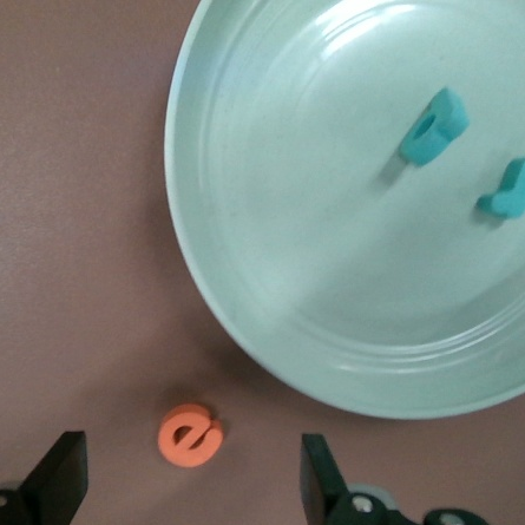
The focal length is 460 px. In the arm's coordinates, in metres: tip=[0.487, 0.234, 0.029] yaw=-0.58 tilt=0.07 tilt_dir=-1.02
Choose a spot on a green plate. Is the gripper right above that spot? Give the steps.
Green plate: pixel (295, 319)
Where the gripper would land: (196, 417)
Gap right in the image ~ 0.041 m
Gap up in the image ~ 0.041 m
Image right, in the arm's axes = (cos(yaw), sin(yaw)) = (cos(-0.58), sin(-0.58)) = (0.836, -0.548)
Image up, in the arm's axes = (-sin(yaw), cos(yaw)) = (0.548, 0.836)
Move = gap right * image right + gap up * image up = 0.041 * (0.836, -0.548) + 0.041 * (0.548, 0.836) = (0.057, 0.012) m
Goal = tip + move = (0.487, 0.234) + (0.057, 0.012) = (0.544, 0.246) m
Length of the move = sqrt(0.057**2 + 0.012**2) = 0.058 m
Lined up (within 0.02 m)? 0.058 >= 0.02, so no
